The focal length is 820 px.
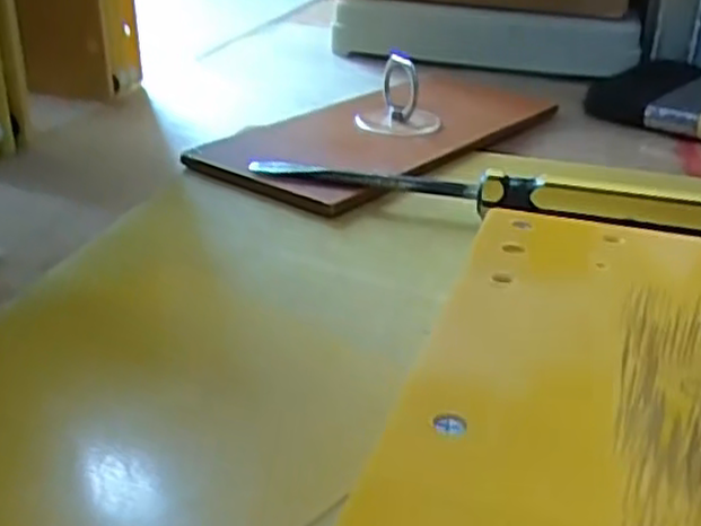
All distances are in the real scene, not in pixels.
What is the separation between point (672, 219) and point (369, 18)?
295 mm

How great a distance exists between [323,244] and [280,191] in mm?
41

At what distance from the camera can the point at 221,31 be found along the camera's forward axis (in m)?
0.864

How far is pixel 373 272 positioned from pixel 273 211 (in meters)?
0.056

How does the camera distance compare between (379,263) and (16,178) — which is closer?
(379,263)

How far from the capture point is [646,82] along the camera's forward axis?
0.446 meters

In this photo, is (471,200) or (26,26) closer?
(471,200)

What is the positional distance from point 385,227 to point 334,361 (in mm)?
83

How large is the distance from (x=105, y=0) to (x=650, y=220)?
0.296 m

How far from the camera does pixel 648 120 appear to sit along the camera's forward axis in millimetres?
417

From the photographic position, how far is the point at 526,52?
496 millimetres

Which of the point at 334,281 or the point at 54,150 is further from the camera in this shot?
the point at 54,150

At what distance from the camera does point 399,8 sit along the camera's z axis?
1.676 ft

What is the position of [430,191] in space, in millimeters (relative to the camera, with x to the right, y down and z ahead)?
(30, -27, 307)

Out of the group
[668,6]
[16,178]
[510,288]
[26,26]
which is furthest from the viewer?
[668,6]

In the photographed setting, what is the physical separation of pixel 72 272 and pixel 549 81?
34.2cm

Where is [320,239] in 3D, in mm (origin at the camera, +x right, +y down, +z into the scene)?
(-11, -8, 287)

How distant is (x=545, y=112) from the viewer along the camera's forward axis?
0.426m

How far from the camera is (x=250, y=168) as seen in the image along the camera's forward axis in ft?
1.071

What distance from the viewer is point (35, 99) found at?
43.6cm

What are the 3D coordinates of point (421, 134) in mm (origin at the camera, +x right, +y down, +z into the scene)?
(32, -58, 375)

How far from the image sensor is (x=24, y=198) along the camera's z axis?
33.2 cm

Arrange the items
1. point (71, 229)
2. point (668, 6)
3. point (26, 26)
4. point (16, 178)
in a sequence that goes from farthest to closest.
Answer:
1. point (668, 6)
2. point (26, 26)
3. point (16, 178)
4. point (71, 229)
